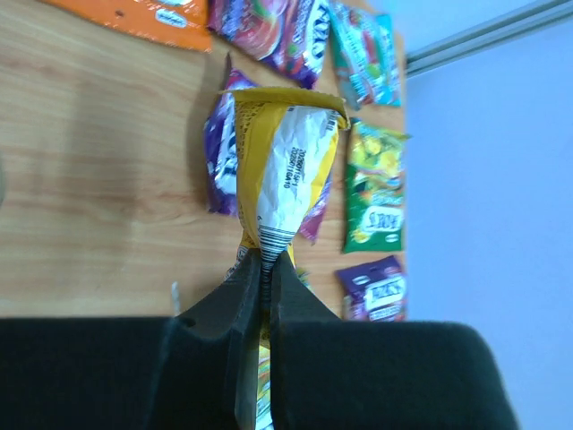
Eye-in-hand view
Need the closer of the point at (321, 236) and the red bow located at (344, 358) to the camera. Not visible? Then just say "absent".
absent
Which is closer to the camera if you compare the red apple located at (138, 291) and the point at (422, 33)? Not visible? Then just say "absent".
absent
